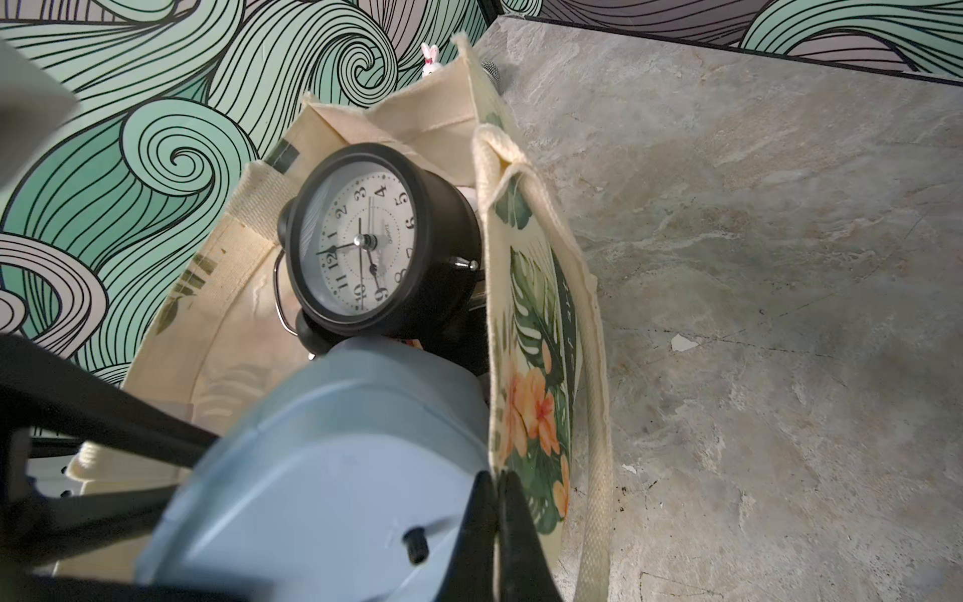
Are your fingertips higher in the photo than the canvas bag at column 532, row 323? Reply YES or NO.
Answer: NO
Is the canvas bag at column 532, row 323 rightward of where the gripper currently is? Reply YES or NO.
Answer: YES
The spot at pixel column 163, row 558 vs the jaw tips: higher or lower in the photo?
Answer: lower
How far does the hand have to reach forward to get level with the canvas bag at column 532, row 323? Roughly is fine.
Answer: about 0.05 metres
